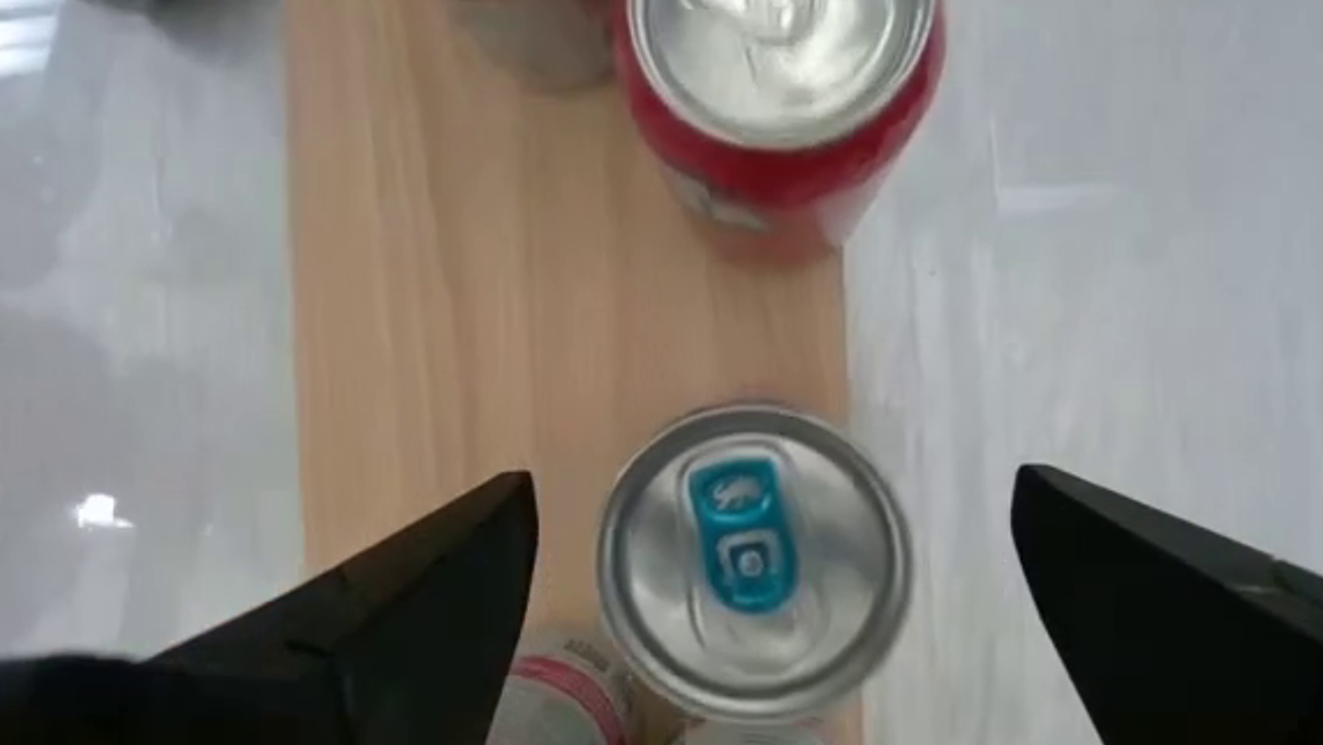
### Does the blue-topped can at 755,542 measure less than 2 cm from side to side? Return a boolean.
false

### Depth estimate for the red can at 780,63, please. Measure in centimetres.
12.9 cm

